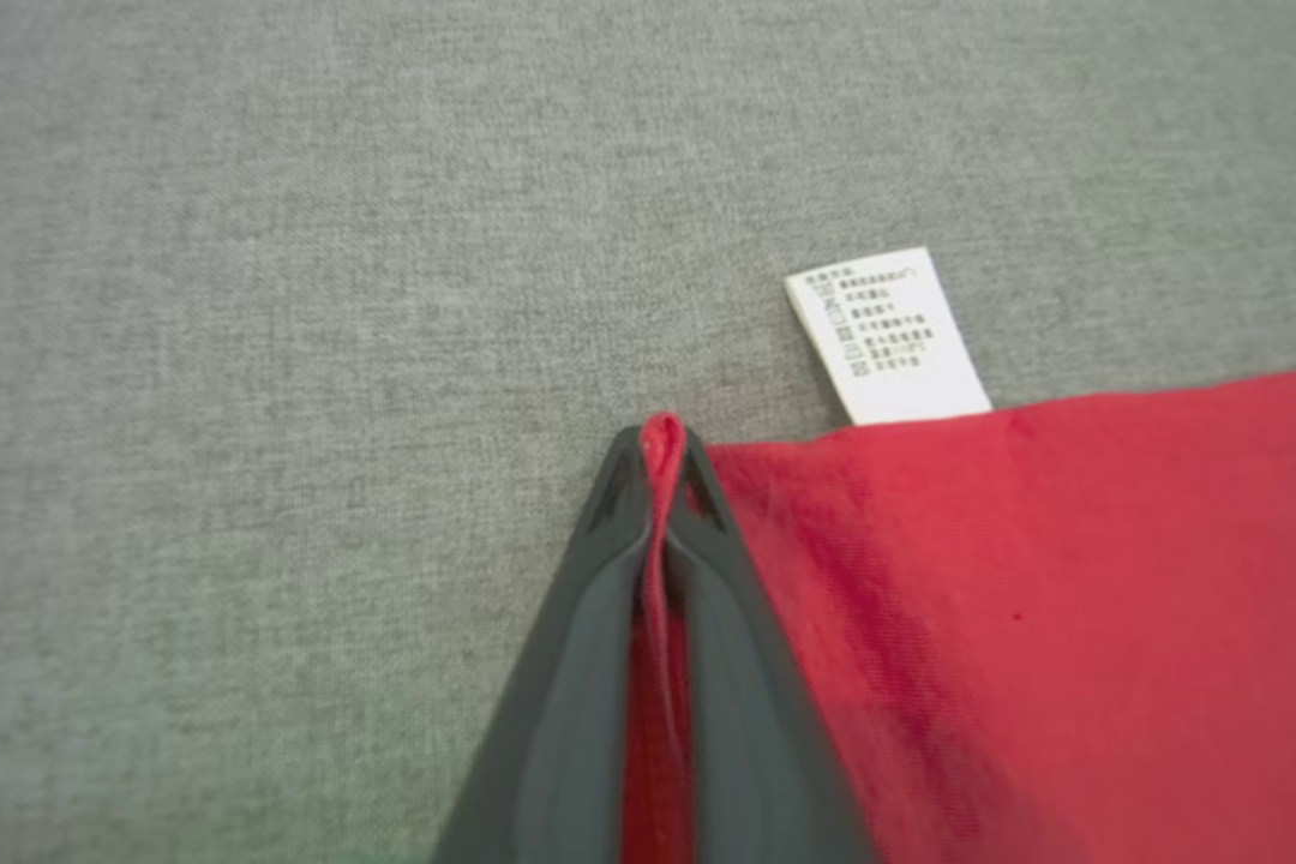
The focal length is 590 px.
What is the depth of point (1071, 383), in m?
0.097
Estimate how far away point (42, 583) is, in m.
0.080
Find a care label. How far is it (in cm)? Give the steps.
Position in the image: (889, 336)
Endpoints: (852, 260), (919, 419)
Size in pixels = √((919 − 852)² + (419 − 260)²) = 173 px
True size ≈ 2.9 cm
Depth = focal length × true size ÷ size in pixels = 590 × 2.9 ÷ 173 = 9.9 cm
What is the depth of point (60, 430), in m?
0.086
